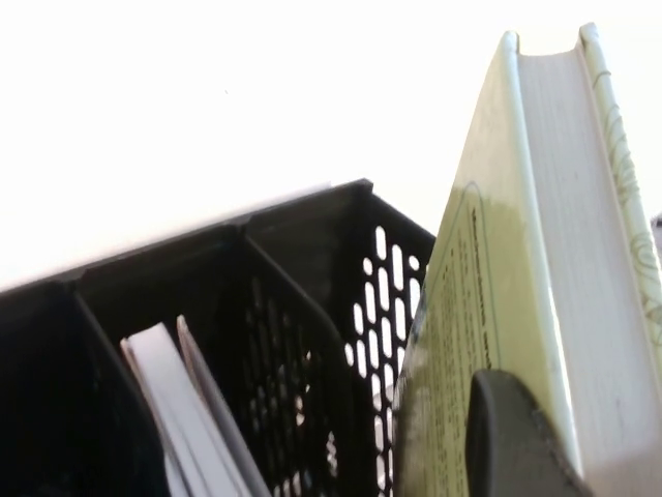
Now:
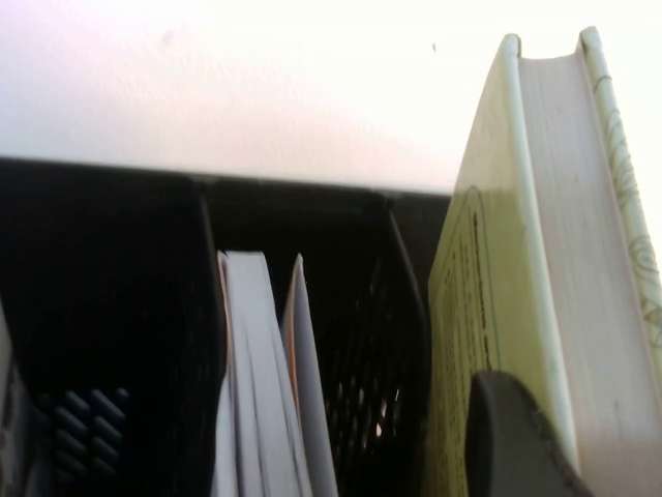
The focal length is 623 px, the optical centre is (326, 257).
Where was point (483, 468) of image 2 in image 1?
on the gripper
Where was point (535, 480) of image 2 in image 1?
on the gripper
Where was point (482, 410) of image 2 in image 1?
on the gripper
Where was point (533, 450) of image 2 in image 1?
on the gripper
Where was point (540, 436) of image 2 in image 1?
on the gripper
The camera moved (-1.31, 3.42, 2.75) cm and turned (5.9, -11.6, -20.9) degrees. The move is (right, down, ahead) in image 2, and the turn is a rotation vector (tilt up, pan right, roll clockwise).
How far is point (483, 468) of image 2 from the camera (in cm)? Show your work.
Match in image 1: it moves with the camera, so can't triangulate
Depth ≈ 7.8 cm
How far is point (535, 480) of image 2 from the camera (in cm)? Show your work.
Match in image 1: it moves with the camera, so can't triangulate
Depth ≈ 7.4 cm
